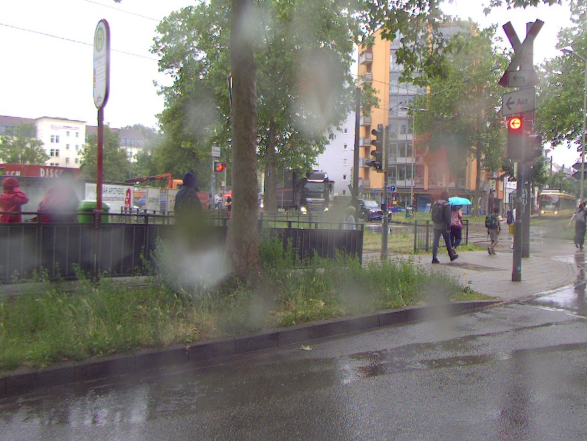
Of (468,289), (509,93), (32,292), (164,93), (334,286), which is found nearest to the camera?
(32,292)

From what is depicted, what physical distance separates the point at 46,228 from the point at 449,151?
52148 mm

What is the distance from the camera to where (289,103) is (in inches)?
1089

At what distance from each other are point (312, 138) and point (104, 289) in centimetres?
3570

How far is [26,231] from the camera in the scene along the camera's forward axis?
6.91 m

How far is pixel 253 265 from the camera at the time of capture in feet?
23.3

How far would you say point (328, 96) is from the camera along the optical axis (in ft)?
102

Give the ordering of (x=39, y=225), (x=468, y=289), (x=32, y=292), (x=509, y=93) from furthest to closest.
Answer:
(x=509, y=93), (x=468, y=289), (x=39, y=225), (x=32, y=292)

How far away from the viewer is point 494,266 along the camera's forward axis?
12205mm

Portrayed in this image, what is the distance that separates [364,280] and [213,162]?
3.06 meters

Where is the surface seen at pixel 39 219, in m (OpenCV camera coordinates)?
(-3.25, -0.01, 6.98)

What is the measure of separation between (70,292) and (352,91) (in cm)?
2759

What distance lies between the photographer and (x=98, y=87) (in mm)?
7432

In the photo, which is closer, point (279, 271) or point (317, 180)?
point (279, 271)

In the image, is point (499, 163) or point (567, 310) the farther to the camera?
point (499, 163)

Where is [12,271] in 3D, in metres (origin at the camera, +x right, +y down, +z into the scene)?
(-3.00, 0.53, 5.86)

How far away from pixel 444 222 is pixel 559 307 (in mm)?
6213

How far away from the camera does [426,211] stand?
13601 mm

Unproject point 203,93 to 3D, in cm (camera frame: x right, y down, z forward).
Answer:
(-478, -649, 2853)

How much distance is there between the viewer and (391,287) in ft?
26.1

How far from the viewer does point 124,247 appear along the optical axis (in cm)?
774

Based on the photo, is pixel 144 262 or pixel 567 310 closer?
pixel 144 262

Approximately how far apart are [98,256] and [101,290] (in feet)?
3.81
